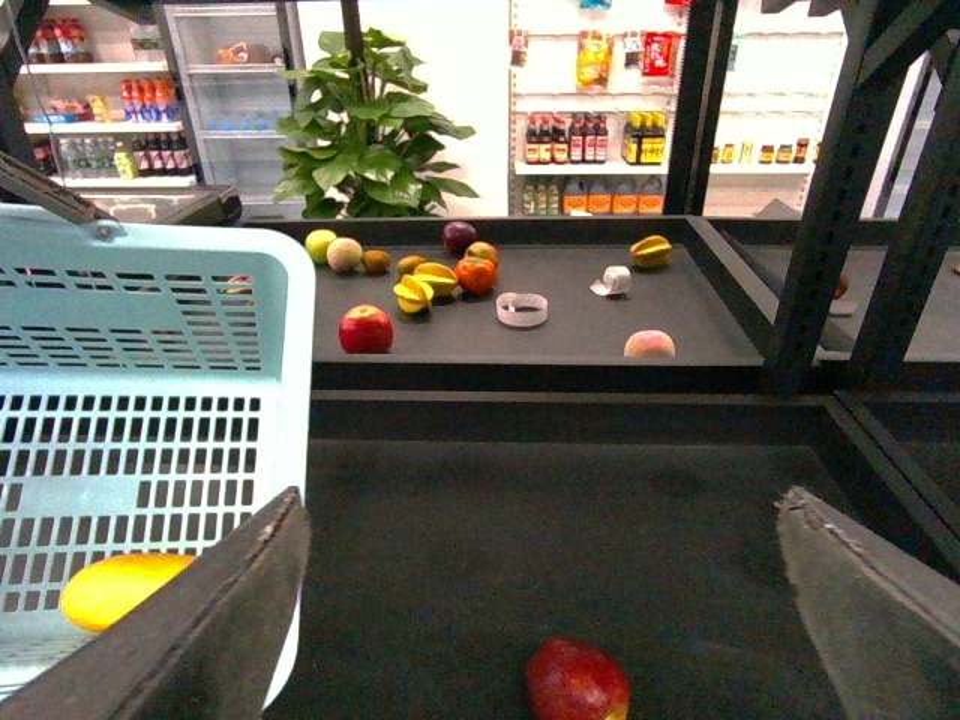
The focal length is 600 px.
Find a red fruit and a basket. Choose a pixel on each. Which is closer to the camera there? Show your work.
Red fruit: at (578, 683), depth ≈ 47.1 cm
Basket: at (152, 377), depth ≈ 51.9 cm
Compare the depths: 47.1 < 51.9
Closer: red fruit
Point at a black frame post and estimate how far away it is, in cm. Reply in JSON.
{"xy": [840, 197], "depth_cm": 69.4}
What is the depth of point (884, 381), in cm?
82.2
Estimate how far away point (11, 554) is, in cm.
46.5
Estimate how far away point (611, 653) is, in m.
0.548
